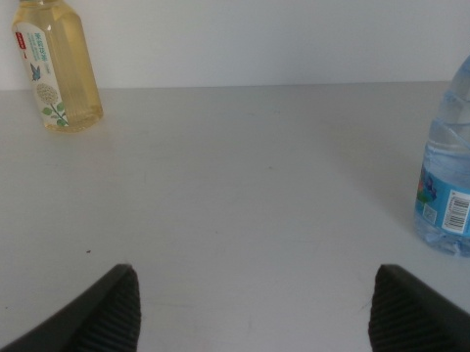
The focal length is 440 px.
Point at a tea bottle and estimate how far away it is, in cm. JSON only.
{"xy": [56, 65], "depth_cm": 48.7}
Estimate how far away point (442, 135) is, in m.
0.297
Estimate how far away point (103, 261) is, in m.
0.346
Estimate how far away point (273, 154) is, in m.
0.465
